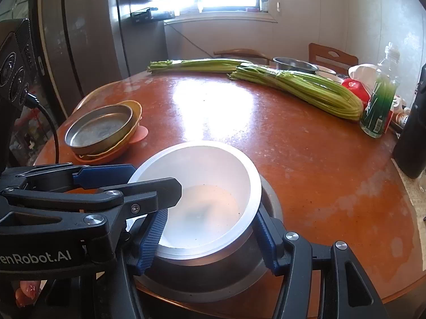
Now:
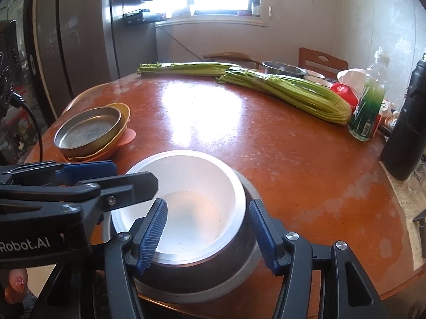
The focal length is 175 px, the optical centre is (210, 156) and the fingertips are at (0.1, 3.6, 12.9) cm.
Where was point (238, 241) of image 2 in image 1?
[253, 239]
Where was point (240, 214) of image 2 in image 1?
[253, 209]
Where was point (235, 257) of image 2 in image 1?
[249, 255]
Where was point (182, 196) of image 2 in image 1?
[199, 190]
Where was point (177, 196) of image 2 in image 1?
[193, 191]
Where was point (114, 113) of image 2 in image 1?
[126, 111]
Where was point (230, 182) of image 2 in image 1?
[247, 175]
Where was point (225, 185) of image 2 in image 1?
[243, 177]
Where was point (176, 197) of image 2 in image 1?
[192, 191]
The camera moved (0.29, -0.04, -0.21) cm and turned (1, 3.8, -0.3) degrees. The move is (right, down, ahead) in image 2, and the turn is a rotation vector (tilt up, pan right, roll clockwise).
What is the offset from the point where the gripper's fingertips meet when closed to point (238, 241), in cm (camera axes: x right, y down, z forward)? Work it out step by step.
Same point in image 1: (253, 239)
Lens distortion: too large to triangulate
Depth by eye ≈ 12.3 cm
Right of the camera ≈ 2.2 cm
Down from the camera ≈ 6.6 cm
Offset = (right, down, depth) - fingertips = (2.2, 6.6, 12.3) - (0.1, 3.6, 12.9) = (2.1, 3.0, -0.6) cm
Is that point where the fingertips would close? no
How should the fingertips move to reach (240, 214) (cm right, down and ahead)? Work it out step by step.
Same point in image 1: (253, 209)
Lens distortion: small
Corrected for the turn = (253, 209) rotated by (-1, -3.8, 0.3) degrees = (241, 212)
Parallax in y = 212 - 214 = -2 px, too small to triangulate
Depth by eye ≈ 11.9 cm
Right of the camera ≈ 2.2 cm
Down from the camera ≈ 4.1 cm
Offset = (right, down, depth) - fingertips = (2.2, 4.1, 11.9) - (0.1, 3.6, 12.9) = (2.1, 0.5, -1.0) cm
Is that point where the fingertips would close? maybe
